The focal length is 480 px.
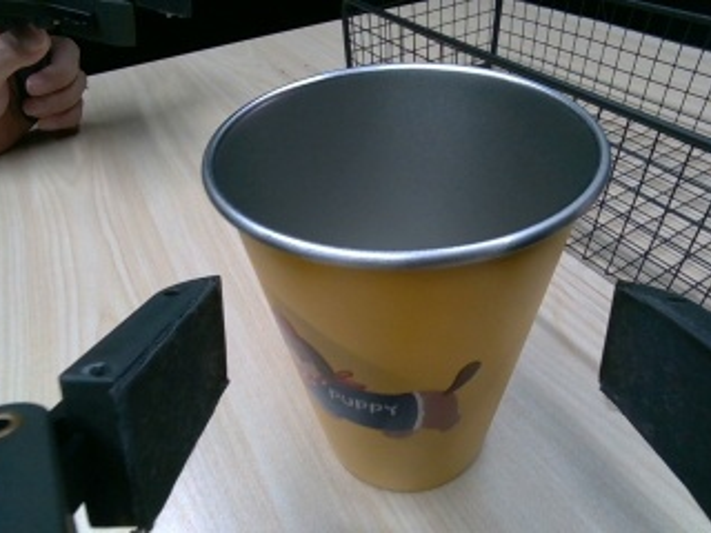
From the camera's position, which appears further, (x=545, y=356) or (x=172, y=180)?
(x=172, y=180)

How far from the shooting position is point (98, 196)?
1.013 feet

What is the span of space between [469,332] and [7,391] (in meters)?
0.199

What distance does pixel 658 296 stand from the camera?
0.269 feet

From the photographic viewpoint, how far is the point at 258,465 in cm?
16.9

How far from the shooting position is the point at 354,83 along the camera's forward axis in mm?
138

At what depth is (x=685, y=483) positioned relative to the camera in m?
0.075

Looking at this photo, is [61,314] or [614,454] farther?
[61,314]

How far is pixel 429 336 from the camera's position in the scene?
3.67 inches

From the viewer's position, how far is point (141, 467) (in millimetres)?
68

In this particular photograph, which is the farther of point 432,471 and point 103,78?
point 103,78

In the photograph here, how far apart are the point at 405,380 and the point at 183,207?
0.747 ft

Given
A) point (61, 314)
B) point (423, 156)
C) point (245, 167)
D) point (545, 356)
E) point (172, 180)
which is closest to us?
point (245, 167)

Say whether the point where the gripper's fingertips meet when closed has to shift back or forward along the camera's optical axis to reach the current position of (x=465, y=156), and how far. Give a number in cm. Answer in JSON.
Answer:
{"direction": "forward", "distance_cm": 2.5}

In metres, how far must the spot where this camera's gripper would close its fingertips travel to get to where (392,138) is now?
0.055

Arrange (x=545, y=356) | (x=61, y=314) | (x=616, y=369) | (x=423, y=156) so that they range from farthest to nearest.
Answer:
(x=61, y=314) → (x=545, y=356) → (x=423, y=156) → (x=616, y=369)

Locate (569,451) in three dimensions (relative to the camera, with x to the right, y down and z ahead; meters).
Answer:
(0.073, 0.063, 0.163)

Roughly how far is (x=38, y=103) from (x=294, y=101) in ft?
0.994

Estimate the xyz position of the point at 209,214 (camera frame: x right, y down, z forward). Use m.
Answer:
(-0.085, -0.031, 0.285)

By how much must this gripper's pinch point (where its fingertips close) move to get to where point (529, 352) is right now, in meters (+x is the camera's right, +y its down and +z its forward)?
(0.060, 0.028, 0.083)

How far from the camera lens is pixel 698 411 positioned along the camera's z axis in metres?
0.071

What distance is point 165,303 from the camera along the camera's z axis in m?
0.086

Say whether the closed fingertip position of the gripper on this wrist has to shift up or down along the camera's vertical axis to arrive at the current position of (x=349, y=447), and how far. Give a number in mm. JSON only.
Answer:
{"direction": "down", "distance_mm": 47}

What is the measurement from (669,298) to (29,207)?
0.342 meters

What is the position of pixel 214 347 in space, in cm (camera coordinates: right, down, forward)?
(-2.7, 1.6, 9.3)

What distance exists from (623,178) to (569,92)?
0.377ft

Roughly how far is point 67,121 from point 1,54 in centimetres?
7.8
